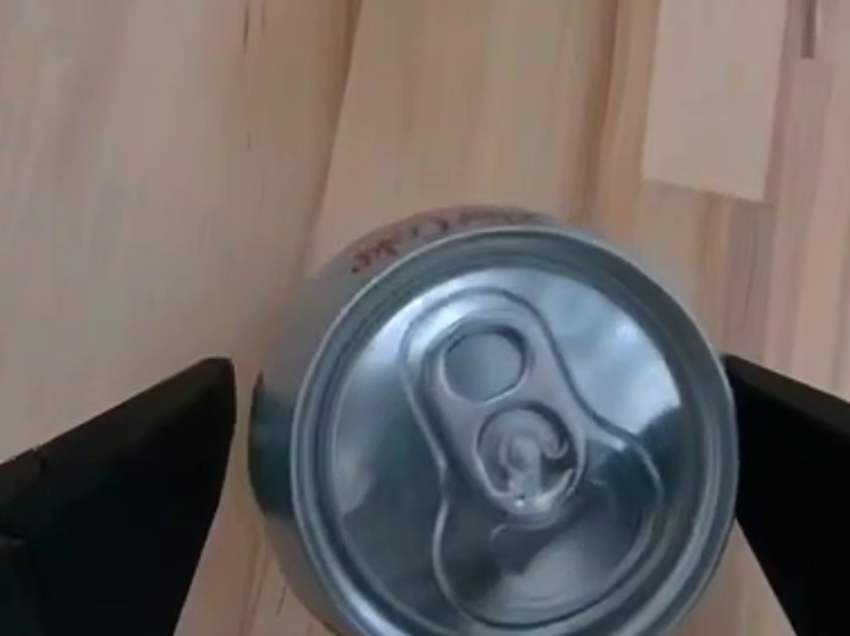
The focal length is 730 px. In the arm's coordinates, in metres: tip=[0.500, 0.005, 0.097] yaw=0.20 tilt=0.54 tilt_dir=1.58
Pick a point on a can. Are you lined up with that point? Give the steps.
Can: at (494, 436)
Spot straight below the gripper: (476, 382)
Gap right in the picture ≈ -0.002 m
Gap up in the picture ≈ -0.007 m
Picture right, in the arm's axes = (cos(yaw), sin(yaw)) = (cos(0.20), sin(0.20)) = (0.980, 0.199)
Picture up, in the arm's axes = (-sin(yaw), cos(yaw)) = (-0.199, 0.980)
Move = gap right × picture right + gap up × picture up = -0.002 × (0.980, 0.199) + (-0.007) × (-0.199, 0.980) = (-0.001, -0.007) m
New position = tip + move = (0.500, 0.005) + (-0.001, -0.007) = (0.499, -0.002) m
Length of the move = √((-0.001)² + (-0.007)²) = 0.007 m
Lined up (within 0.02 m)? 0.007 < 0.02, so yes
